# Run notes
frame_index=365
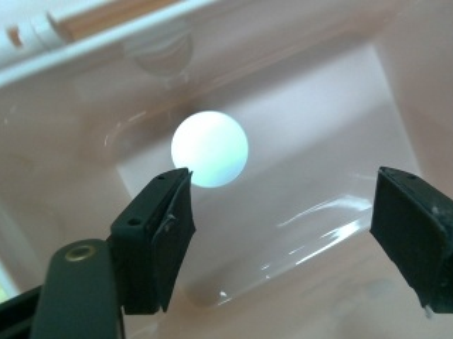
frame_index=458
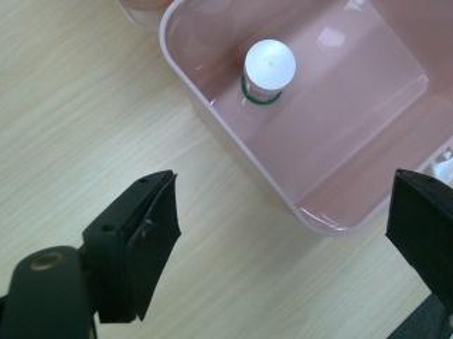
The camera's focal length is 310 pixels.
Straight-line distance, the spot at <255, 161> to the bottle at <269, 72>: 0.100 metres.
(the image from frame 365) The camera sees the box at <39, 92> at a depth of 0.098 metres.
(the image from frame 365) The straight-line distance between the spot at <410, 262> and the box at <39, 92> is 0.119 metres.
